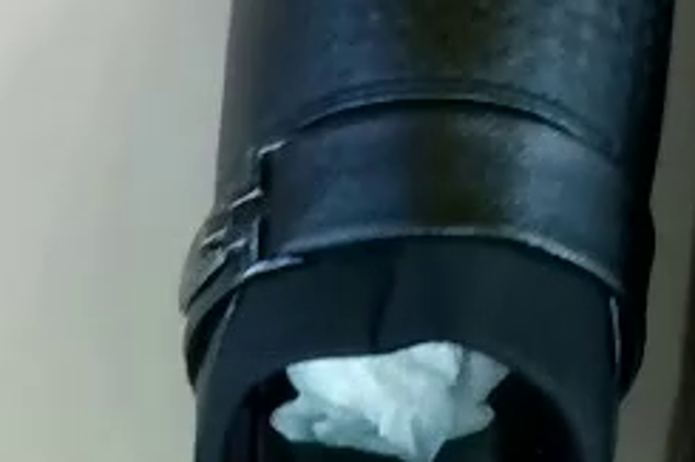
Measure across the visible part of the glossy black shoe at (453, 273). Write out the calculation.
Real size ≈ 7.4 cm
Endpoints: (197, 249), (643, 292)
Apparent size = √((643 − 197)² + (292 − 249)²) = 448 px
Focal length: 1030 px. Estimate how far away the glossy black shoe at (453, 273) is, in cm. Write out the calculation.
Distance = focal length × real size / apparent size = 1030 × 7.4 / 448 = 17.0 cm
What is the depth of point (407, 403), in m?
0.198
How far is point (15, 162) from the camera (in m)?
0.244
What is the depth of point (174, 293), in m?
0.250
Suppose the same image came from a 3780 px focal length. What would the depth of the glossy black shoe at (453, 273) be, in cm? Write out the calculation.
Distance = focal length × real size / apparent size = 3780 × 7.4 / 448 = 62.4 cm
